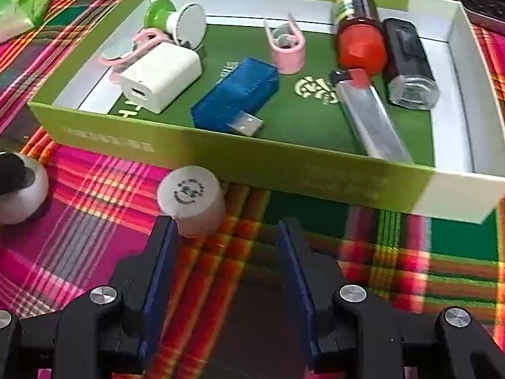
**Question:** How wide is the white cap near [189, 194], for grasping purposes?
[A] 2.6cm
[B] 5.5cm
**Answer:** [A]

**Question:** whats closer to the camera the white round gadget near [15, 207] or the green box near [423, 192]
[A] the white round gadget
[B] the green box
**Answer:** [B]

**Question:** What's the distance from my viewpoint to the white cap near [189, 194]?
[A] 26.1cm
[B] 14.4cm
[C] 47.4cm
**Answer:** [B]

